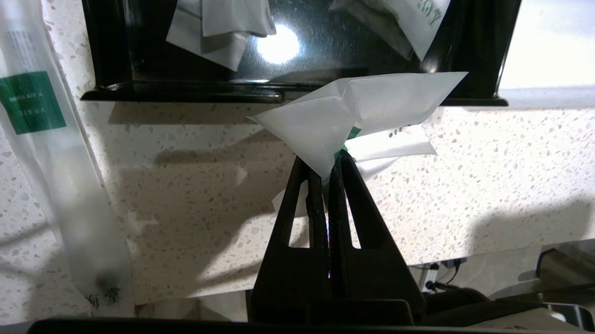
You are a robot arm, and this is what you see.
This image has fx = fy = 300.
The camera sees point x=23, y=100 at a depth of 15.1 centimetres.
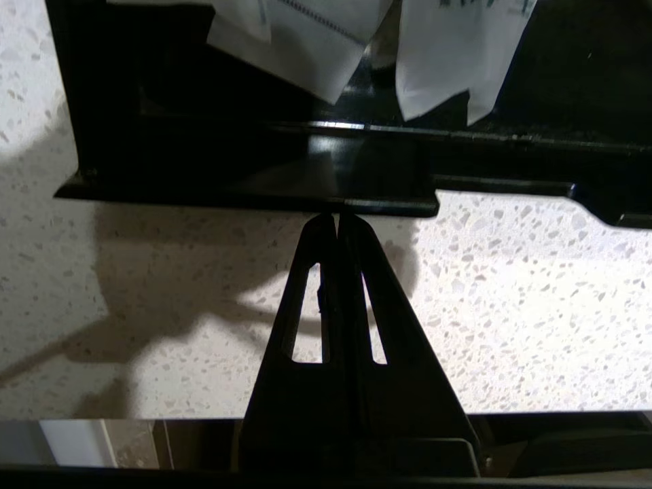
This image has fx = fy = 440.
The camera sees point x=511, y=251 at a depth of 17.6 centimetres.
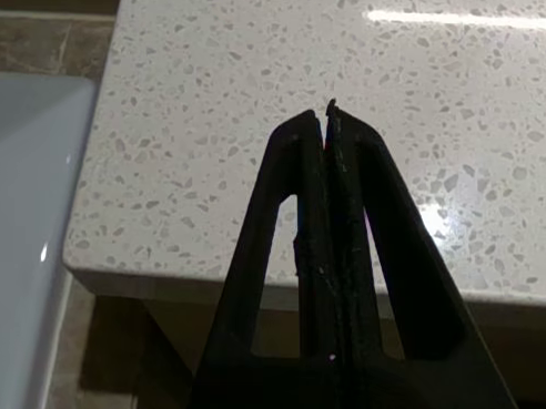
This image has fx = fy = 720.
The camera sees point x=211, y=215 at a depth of 27.3 centimetres.
